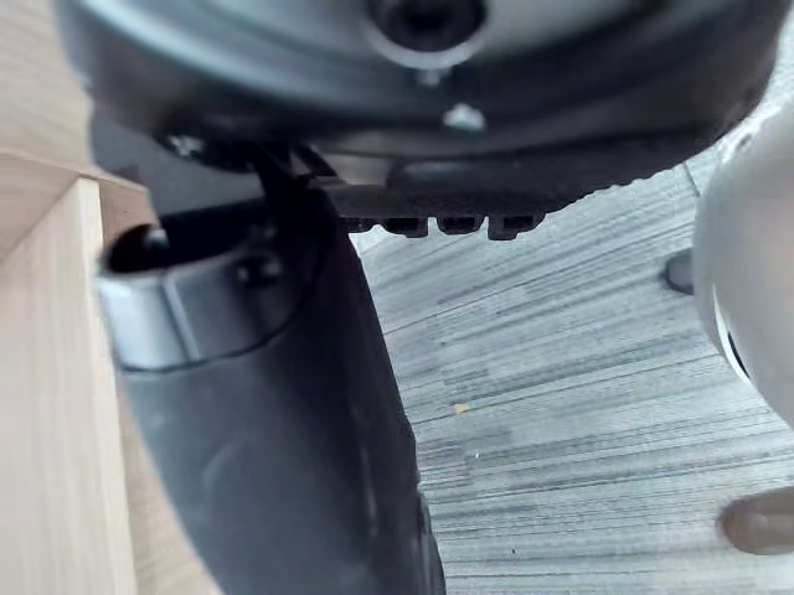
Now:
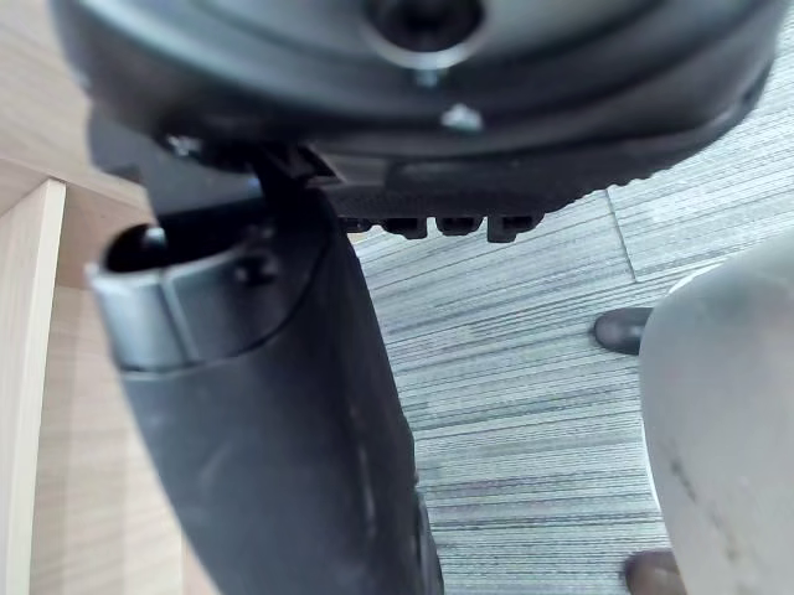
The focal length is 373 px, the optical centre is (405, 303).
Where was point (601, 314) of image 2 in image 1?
[671, 255]
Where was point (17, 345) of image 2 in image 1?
[79, 353]
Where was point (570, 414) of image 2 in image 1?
[646, 365]
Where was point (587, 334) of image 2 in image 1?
[657, 278]
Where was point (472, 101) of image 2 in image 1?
on the gripper
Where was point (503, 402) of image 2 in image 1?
[570, 360]
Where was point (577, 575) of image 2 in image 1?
[670, 525]
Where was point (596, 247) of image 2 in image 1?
[658, 184]
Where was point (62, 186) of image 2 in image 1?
[95, 184]
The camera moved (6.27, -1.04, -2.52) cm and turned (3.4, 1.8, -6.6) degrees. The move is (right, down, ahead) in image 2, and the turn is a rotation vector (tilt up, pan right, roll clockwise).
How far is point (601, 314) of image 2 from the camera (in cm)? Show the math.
Same point in image 1: (671, 255)
Lens distortion: small
Corrected for the turn = (671, 255) rotated by (-3.4, -1.8, 6.6) degrees = (655, 307)
Shift in x = 655 − 601 = 54 px
Pixels from centre = 655 − 405 = 250 px
Depth = (focal length × move right − pixels from centre × move ahead) ÷ shift = (373 × 6.27 − 250 × (-2.52)) ÷ 54 = (2338.71 − (-630)) ÷ 54 = 2968.71 ÷ 54 = 55.0 cm
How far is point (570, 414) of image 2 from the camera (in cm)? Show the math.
Same point in image 1: (646, 365)
Lens distortion: small
Corrected for the turn = (646, 365) rotated by (-3.4, -1.8, 6.6) degrees = (623, 413)
Shift in x = 623 − 570 = 53 px
Pixels from centre = 623 − 405 = 218 px
Depth = (focal length × move right − pixels from centre × move ahead) ÷ shift = (373 × 6.27 − 218 × (-2.52)) ÷ 53 = (2338.71 − (-549.36)) ÷ 53 = 2888.07 ÷ 53 = 54.5 cm
